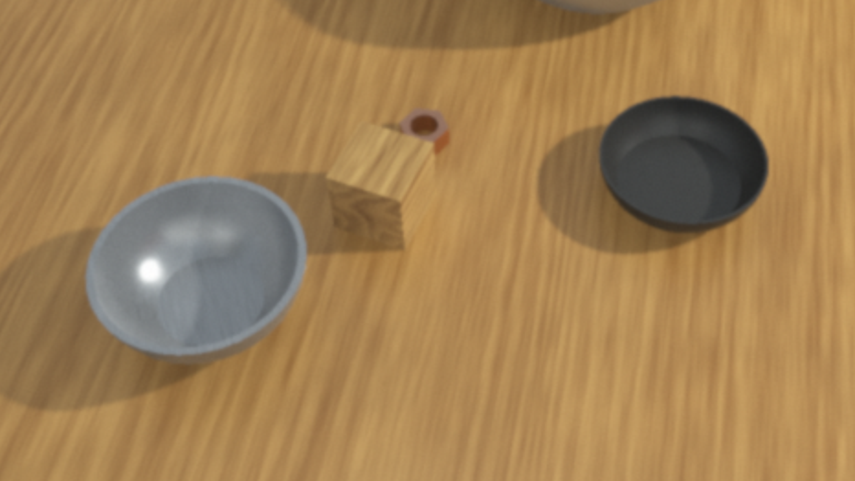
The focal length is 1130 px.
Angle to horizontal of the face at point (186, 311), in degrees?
0 degrees

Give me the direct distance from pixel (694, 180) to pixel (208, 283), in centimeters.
20.8cm

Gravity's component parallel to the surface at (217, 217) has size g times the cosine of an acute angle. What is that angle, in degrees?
32 degrees

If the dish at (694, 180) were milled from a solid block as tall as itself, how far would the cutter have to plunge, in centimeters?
1.6cm

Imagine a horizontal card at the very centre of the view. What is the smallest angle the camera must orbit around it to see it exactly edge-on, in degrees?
53 degrees

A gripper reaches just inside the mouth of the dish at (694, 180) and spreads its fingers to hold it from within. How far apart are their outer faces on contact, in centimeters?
6.8cm

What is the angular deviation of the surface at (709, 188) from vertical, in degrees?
90 degrees

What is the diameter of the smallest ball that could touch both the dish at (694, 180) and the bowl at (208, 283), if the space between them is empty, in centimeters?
12.6cm

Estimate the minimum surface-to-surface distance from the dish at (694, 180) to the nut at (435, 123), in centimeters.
6.7cm

